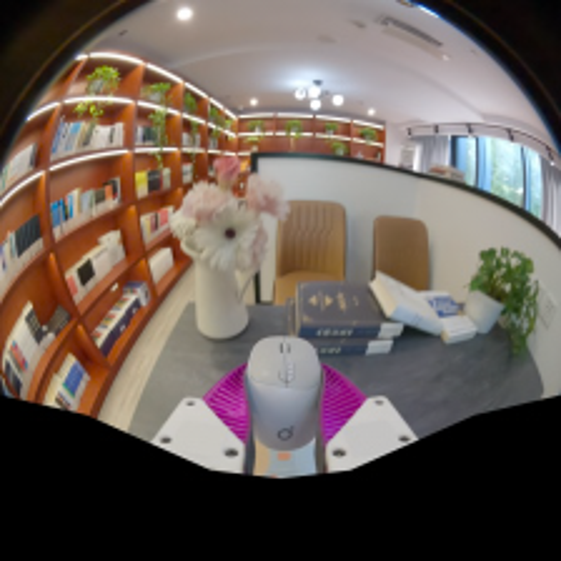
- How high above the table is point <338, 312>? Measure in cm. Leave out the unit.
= 6.6
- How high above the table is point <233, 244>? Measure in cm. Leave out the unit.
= 23.2
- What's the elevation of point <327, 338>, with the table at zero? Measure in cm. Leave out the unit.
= 3.5
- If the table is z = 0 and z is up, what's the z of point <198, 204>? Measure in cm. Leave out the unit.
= 30.6
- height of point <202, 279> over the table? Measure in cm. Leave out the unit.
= 14.3
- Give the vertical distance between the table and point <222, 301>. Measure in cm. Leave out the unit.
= 9.3
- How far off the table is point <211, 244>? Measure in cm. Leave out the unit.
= 23.8
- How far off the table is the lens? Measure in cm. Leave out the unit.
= 36.1
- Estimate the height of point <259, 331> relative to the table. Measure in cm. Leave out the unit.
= 0.0
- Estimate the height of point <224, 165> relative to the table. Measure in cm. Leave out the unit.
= 36.0
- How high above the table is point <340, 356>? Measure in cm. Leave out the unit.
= 0.0
